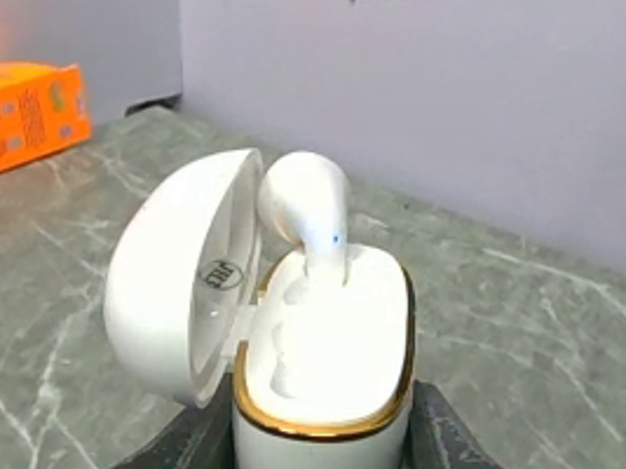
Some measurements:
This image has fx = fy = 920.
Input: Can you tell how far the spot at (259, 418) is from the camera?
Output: 0.109 meters
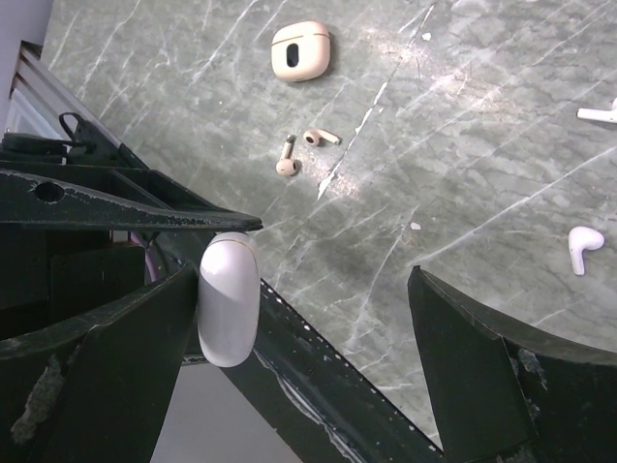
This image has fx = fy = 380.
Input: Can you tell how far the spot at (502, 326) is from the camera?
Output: 0.086 meters
